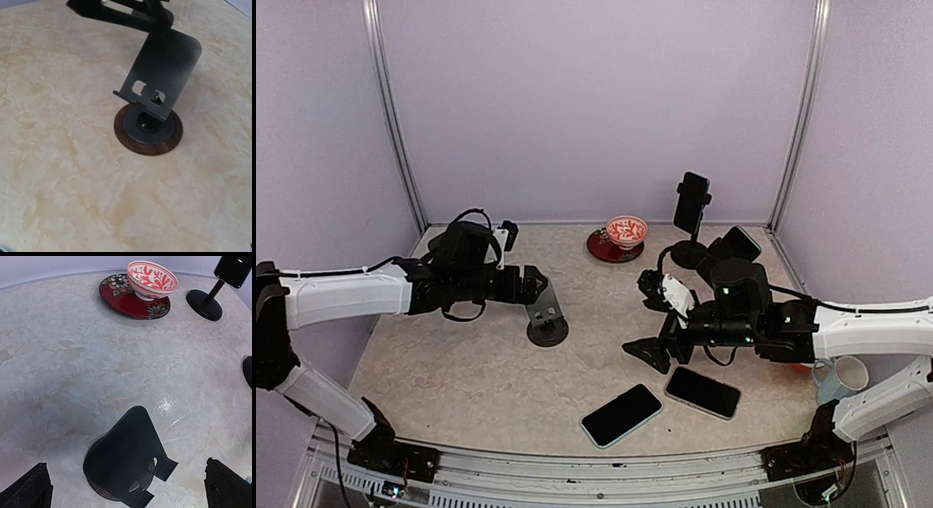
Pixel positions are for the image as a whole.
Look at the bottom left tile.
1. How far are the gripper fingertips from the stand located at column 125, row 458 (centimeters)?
The separation between the fingertips and the stand located at column 125, row 458 measures 4.3 cm.
